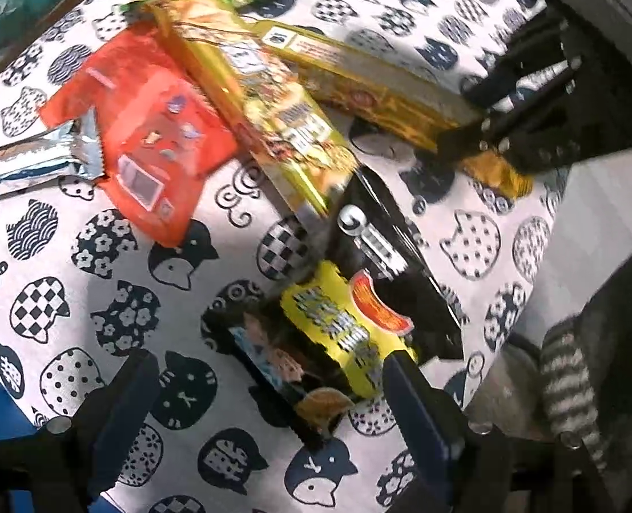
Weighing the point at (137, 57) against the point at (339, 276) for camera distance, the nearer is the point at (339, 276).
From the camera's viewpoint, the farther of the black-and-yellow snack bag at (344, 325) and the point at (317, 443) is the point at (317, 443).
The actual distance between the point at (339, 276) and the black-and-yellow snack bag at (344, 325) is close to 0.019 m.
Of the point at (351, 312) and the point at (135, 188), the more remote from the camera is the point at (135, 188).
